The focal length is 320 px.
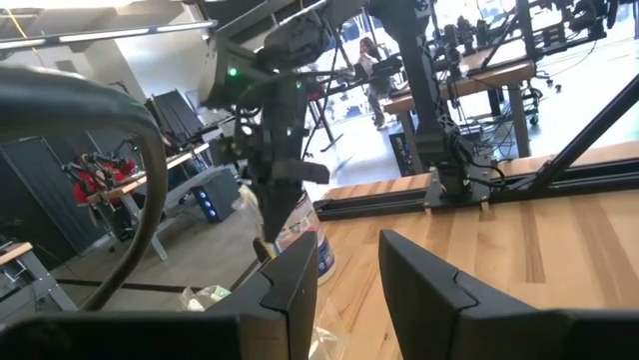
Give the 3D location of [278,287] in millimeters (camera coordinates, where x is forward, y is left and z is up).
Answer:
(67, 9, -22)

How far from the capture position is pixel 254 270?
99.56 inches

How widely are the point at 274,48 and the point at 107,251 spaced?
5.063 metres

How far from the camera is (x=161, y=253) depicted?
11.376ft

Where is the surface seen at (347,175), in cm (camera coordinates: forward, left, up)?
(352.7, -28.7, 8.5)

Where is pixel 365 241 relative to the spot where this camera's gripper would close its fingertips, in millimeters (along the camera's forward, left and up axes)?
(555, -81, -100)

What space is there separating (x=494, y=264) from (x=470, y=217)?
0.142m

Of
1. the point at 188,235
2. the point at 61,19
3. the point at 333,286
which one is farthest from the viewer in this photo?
the point at 61,19

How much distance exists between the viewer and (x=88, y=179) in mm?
3501

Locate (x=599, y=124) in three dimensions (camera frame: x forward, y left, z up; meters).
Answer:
(0.491, -0.427, 0.090)

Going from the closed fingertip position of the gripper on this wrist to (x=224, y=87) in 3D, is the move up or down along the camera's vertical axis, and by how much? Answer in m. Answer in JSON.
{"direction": "up", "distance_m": 0.121}

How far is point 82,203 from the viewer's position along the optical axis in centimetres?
354.9

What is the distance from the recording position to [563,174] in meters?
0.573

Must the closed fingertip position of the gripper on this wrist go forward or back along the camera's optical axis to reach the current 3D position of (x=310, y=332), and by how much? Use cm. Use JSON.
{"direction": "back", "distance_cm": 2.1}

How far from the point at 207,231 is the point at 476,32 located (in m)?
3.365

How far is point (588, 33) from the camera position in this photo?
1.561m

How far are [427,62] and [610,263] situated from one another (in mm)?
399

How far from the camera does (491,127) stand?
8.707ft

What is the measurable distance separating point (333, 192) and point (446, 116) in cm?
42.6

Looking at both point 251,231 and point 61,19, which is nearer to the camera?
point 251,231

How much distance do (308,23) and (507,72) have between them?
62.90 inches

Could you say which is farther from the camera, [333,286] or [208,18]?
[208,18]

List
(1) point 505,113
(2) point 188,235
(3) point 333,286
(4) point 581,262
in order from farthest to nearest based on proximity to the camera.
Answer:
(2) point 188,235, (1) point 505,113, (3) point 333,286, (4) point 581,262

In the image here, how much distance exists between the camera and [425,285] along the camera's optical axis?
0.070 m

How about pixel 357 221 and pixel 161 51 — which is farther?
pixel 161 51

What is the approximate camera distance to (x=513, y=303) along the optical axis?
0.061 meters

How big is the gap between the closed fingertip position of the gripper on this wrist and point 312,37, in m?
0.336
